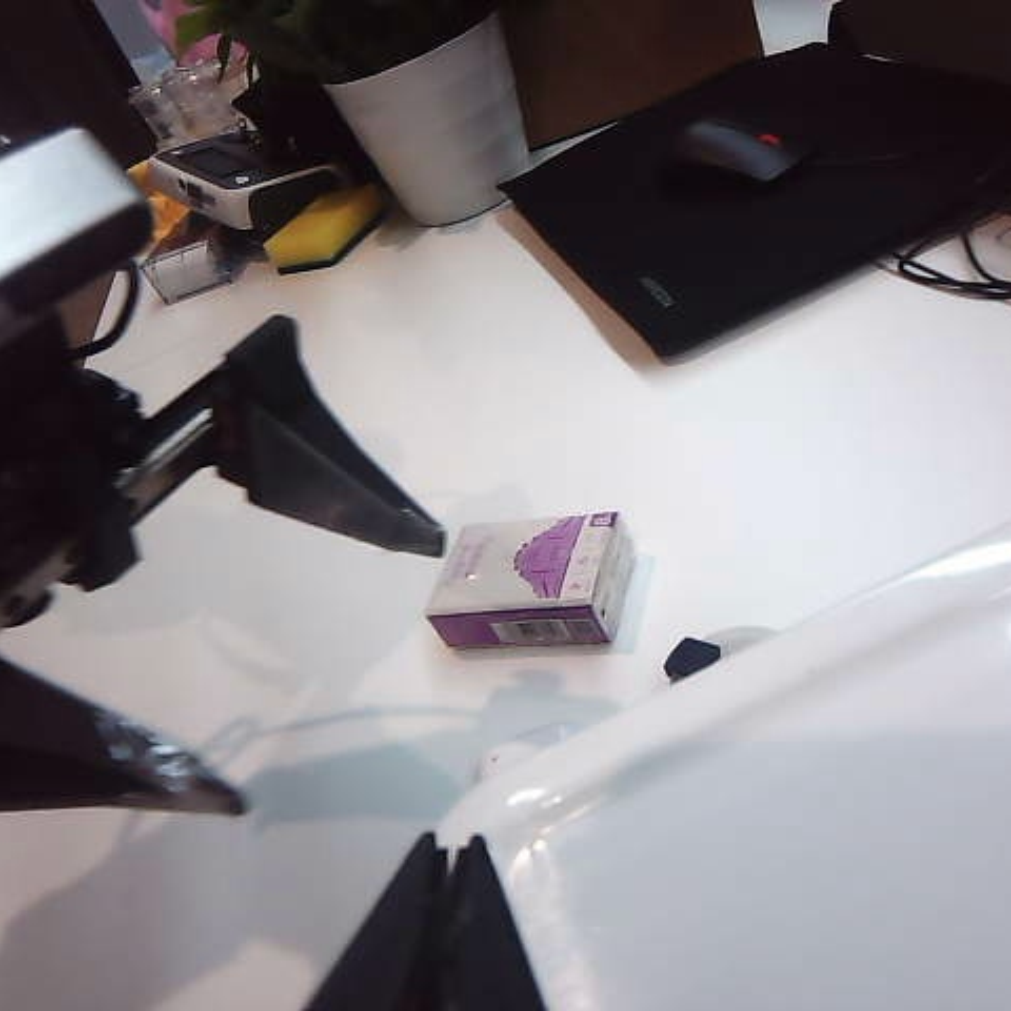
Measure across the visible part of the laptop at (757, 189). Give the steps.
True size: about 29.8 cm
Opposite edges: (575, 273), (992, 82)
Size in the image = sqrt((992 - 575)^2 + (273 - 82)^2) = 459 px
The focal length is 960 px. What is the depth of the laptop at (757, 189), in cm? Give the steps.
Depth = focal length * true size / size in the image = 960 * 29.8 / 459 = 62.3 cm
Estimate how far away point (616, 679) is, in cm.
36.7
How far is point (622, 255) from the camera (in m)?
0.61
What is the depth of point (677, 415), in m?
0.49
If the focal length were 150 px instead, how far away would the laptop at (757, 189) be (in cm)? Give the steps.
Depth = focal length * true size / size in the image = 150 * 29.8 / 459 = 9.7 cm
